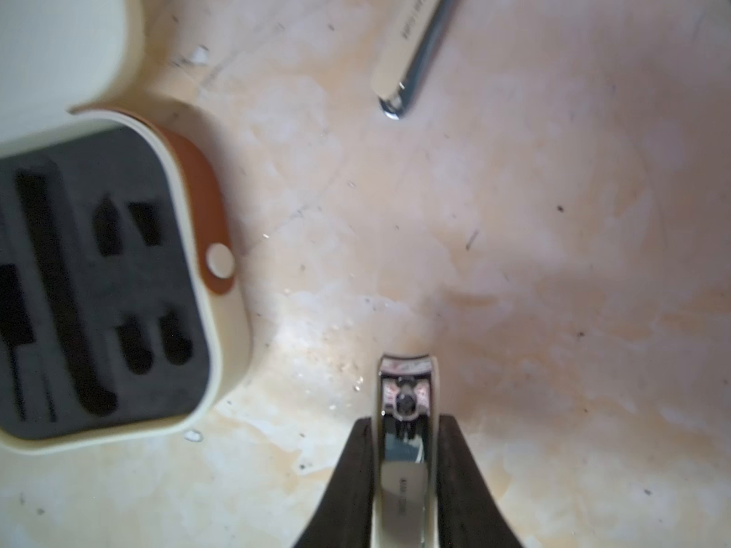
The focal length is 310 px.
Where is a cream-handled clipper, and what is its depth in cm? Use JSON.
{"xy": [419, 23], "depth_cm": 11.2}
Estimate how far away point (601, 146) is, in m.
0.11
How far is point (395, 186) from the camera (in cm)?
11.8
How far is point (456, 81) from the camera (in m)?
0.11
